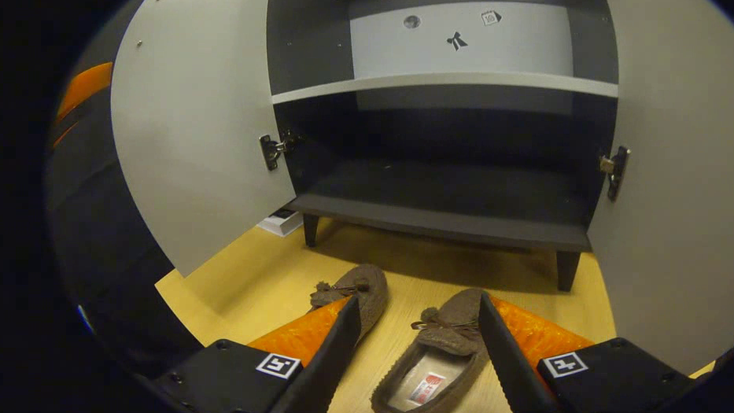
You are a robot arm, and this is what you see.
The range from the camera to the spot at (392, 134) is 57.7 cm.
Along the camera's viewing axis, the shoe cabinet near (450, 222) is 31.4 cm out.
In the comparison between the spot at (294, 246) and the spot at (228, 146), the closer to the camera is the spot at (228, 146).
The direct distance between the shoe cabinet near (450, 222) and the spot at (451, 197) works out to 7.3 cm.
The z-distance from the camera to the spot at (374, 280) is 33.5 cm.
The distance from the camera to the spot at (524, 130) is 42.0 cm.
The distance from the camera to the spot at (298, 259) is 47.8 cm.
